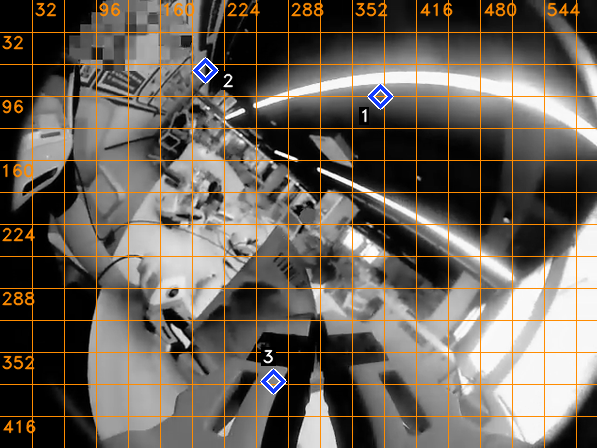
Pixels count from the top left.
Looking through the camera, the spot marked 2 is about 3.6 metres away.
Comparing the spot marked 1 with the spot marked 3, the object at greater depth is the spot marked 1.
